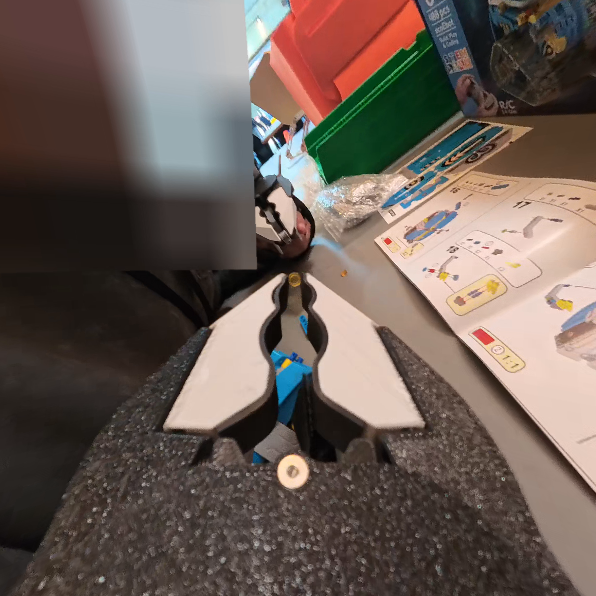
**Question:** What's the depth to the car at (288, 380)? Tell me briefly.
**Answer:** It's about 19.3 cm away.

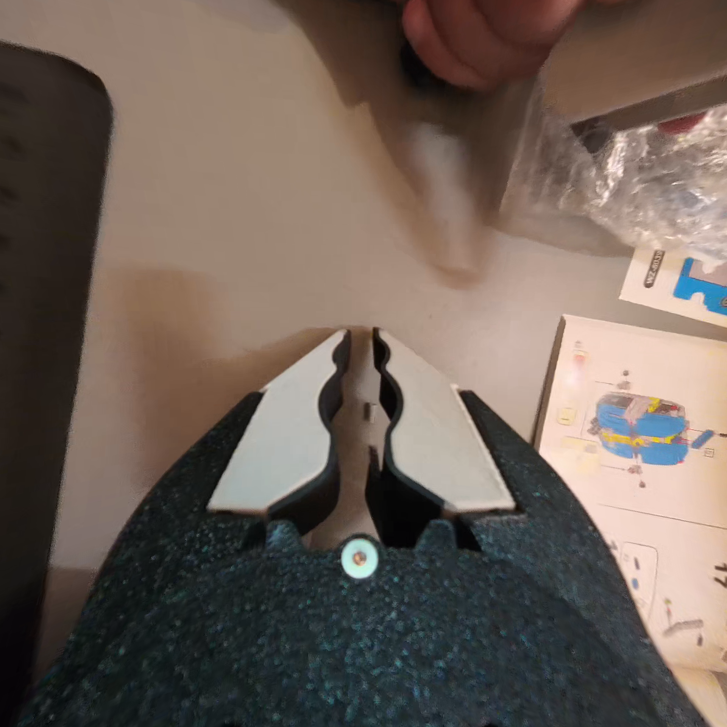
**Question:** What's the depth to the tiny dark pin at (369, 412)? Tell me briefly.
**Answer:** It's about 16.8 cm away.

